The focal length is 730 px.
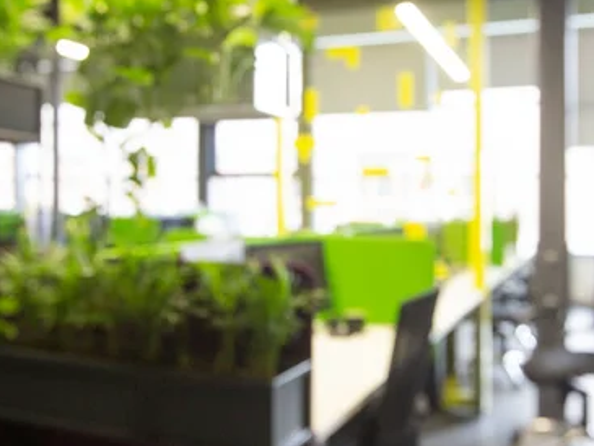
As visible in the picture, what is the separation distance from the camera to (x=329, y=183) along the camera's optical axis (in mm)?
9932

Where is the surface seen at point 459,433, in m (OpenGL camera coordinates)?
(0.97, -1.26, -4.41)

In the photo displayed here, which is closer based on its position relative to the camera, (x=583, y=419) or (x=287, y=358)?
(x=287, y=358)

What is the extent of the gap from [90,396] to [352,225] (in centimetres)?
343

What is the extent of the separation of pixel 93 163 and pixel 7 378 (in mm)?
600

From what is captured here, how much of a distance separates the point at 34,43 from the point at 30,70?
0.25m

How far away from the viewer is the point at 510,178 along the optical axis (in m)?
9.33

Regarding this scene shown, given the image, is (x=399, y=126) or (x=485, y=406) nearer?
(x=485, y=406)

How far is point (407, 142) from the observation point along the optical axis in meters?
9.66

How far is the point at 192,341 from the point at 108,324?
20cm

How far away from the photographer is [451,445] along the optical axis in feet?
13.8

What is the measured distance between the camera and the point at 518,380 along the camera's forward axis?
5757 mm

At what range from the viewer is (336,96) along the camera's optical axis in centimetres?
974

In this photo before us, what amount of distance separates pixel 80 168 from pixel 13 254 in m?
0.28

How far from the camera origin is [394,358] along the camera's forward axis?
2.37 meters

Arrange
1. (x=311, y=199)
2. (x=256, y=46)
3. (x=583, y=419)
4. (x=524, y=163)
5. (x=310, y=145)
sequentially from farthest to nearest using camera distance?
(x=524, y=163) > (x=311, y=199) > (x=310, y=145) > (x=583, y=419) > (x=256, y=46)

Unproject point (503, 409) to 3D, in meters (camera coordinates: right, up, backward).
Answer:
(1.39, -1.26, -4.97)

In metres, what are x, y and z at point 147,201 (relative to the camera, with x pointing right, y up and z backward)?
(-0.33, 0.05, -1.63)

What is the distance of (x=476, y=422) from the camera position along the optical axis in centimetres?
464

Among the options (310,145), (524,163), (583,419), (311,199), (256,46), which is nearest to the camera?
(256,46)

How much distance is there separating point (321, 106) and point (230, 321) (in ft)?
27.3

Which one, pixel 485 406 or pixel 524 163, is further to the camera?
pixel 524 163

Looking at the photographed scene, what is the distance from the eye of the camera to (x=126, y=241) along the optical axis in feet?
5.57
